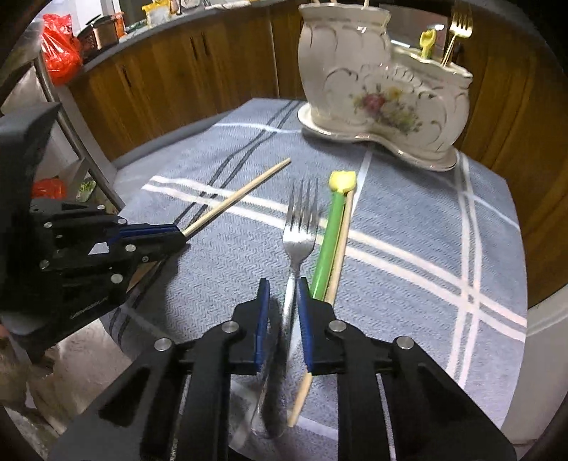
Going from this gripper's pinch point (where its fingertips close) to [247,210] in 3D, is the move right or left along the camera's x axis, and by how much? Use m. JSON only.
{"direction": "left", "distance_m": 0.029}

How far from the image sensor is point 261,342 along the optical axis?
2.86 inches

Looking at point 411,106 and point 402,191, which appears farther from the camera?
point 402,191

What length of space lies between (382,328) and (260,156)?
0.192m

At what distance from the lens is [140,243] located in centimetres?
12.9

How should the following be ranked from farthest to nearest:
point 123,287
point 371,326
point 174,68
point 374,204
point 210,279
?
point 174,68 → point 374,204 → point 210,279 → point 371,326 → point 123,287

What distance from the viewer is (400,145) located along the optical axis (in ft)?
0.581

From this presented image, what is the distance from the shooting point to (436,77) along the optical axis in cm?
10.3

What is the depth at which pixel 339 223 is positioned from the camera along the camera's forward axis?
160 mm

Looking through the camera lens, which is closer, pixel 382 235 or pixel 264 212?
pixel 382 235

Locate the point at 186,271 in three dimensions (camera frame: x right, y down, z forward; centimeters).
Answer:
(-7.2, 2.9, 15.2)

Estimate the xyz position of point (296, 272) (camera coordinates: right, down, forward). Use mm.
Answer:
(10, 26, 144)

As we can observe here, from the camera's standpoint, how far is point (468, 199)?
6.56 inches

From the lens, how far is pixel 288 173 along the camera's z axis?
0.201 meters

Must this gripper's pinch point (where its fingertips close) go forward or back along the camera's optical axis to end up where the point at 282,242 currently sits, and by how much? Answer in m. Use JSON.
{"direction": "forward", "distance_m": 0.030}

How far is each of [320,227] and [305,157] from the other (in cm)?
8.7

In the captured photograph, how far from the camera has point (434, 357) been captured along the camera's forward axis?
10.0 centimetres

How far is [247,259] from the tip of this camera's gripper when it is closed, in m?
0.040

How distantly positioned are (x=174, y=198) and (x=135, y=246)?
0.289 feet

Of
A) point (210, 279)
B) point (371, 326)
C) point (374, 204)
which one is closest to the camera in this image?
point (371, 326)

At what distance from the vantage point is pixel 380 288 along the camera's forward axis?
13.3 centimetres

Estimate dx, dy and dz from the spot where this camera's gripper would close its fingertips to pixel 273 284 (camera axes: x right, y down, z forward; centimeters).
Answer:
(-0.6, -0.3, 1.3)

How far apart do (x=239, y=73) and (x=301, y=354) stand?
1.359m

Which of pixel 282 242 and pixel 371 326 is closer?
pixel 371 326

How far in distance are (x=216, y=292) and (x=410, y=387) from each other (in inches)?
5.04

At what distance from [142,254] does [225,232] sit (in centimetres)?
6.7

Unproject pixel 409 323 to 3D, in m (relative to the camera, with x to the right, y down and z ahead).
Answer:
(0.084, 0.059, 0.117)
